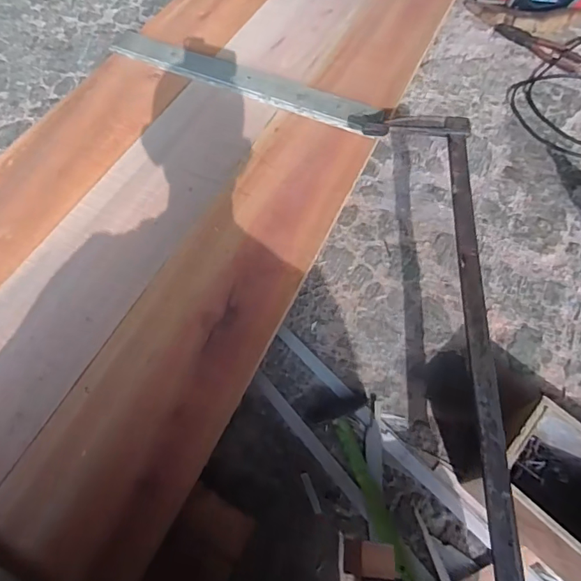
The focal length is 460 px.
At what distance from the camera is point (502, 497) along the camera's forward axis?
52.6 centimetres

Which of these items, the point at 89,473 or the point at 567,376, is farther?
the point at 567,376

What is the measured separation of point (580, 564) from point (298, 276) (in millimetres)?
458

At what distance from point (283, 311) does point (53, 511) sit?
368 mm

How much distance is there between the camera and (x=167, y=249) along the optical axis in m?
0.696

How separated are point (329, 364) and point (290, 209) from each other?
0.823 ft

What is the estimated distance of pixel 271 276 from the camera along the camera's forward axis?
0.682 meters

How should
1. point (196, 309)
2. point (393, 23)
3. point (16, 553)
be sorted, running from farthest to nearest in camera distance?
1. point (393, 23)
2. point (196, 309)
3. point (16, 553)

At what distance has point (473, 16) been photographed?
43.24 inches

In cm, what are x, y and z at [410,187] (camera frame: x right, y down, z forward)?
(22.0, -19.6, 87.9)

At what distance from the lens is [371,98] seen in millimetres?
878

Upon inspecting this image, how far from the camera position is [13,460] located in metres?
0.539

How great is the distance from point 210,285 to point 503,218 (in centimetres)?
53.3

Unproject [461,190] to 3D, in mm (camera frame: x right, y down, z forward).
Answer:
(251, -151, 706)

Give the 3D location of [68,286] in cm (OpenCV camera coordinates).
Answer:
(-32.8, -0.7, 65.4)

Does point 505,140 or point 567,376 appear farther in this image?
point 505,140

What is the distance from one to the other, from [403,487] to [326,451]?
0.108 m

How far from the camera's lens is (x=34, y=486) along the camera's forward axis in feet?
1.724

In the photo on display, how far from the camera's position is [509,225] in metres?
0.837

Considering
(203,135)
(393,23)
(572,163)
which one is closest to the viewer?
(203,135)

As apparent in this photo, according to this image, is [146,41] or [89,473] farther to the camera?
[146,41]

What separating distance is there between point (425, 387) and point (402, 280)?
0.177 metres

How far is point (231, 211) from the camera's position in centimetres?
73.6
